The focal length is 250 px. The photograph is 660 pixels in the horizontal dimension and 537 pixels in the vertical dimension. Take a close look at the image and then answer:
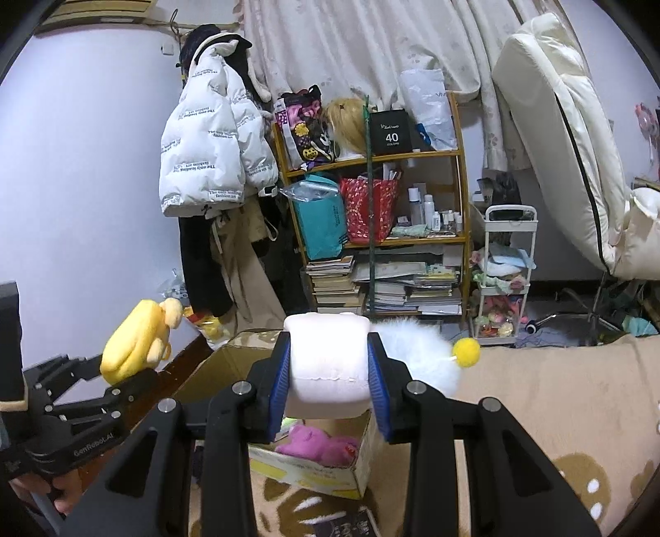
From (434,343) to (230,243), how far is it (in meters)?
0.996

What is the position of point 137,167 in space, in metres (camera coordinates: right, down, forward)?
(-0.889, -0.493, 0.857)

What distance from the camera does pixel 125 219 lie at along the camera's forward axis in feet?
2.756

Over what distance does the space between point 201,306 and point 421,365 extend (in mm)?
1069

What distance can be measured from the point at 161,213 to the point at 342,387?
1.250m

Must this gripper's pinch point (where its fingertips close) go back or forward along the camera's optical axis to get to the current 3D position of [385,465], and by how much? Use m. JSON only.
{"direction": "forward", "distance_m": 0.118}

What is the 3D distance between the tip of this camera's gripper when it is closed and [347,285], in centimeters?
95.2

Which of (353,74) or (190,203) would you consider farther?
(353,74)

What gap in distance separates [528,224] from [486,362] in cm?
53.3

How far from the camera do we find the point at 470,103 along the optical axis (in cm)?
78.5

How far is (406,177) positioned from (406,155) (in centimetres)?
26.0

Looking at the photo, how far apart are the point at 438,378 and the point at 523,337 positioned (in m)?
1.063

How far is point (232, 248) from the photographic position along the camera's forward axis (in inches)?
39.70

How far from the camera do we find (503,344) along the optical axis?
83.6 centimetres

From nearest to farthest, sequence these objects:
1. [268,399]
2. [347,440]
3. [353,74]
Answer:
[268,399], [347,440], [353,74]

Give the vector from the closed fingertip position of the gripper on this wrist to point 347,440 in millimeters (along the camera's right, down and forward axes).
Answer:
(21, 159, 124)

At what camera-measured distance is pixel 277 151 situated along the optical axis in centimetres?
90.2

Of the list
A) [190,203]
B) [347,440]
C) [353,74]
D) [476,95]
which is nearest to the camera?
[347,440]

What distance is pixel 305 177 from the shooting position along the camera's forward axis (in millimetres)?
949

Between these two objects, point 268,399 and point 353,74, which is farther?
point 353,74

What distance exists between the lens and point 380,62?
74.9 centimetres

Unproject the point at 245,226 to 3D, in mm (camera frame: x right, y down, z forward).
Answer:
(-351, -203, 1027)

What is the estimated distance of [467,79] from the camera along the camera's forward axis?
0.685 m

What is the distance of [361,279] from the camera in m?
1.063

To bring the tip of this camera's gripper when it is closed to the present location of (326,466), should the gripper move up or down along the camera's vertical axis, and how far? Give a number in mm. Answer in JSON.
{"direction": "down", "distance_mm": 124}

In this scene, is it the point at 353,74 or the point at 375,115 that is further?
the point at 353,74

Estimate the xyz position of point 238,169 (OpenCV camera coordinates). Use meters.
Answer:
(-0.288, -0.337, 0.733)
